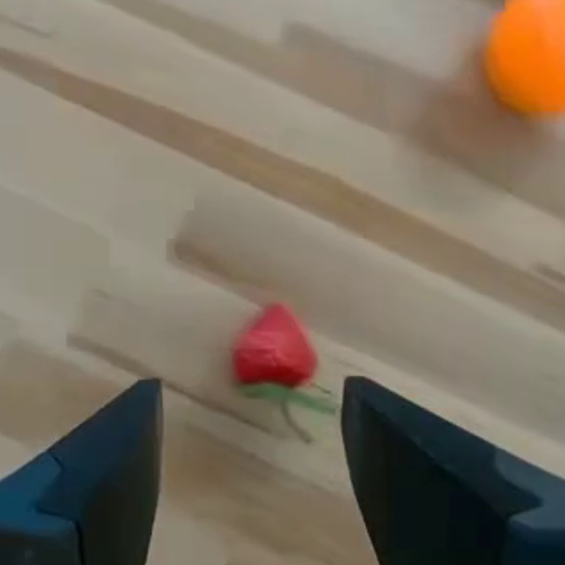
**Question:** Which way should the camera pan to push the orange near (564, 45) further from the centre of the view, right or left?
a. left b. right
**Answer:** a

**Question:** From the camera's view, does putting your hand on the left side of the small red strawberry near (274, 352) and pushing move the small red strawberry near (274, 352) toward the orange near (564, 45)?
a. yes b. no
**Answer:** a

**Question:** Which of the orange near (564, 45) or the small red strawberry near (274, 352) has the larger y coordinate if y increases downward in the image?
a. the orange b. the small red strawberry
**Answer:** b

